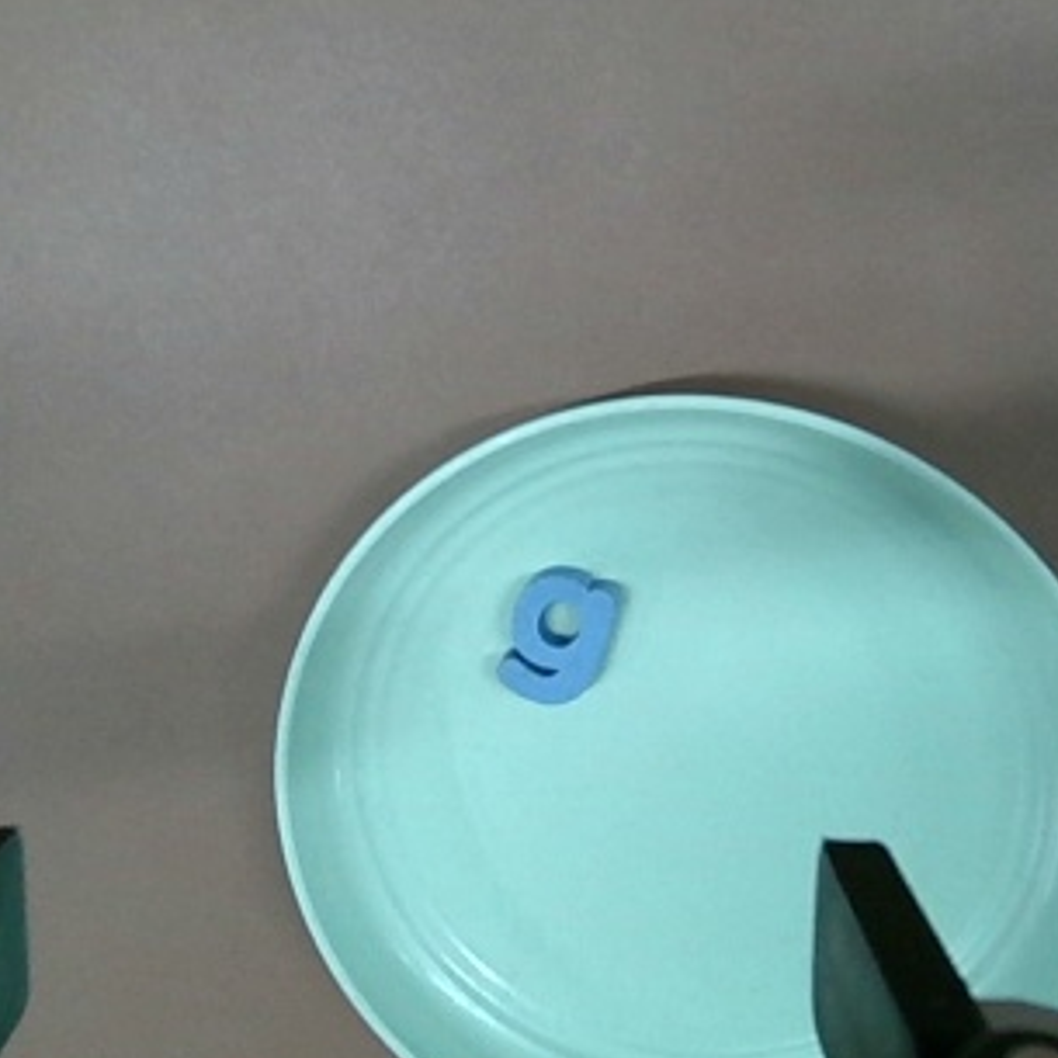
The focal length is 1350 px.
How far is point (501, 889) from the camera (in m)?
0.348
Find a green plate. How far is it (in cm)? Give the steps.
Position in the image: (553, 900)
Edge pixels: (348, 991), (1042, 564)
Span in the image = √((1042 − 348)² + (991 − 564)²) = 815 px
Physical span ≈ 19.9 cm
Depth = focal length × physical span / span in the image = 1350 × 19.9 / 815 = 33.0 cm
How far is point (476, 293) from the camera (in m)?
0.329
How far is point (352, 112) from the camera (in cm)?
32.6
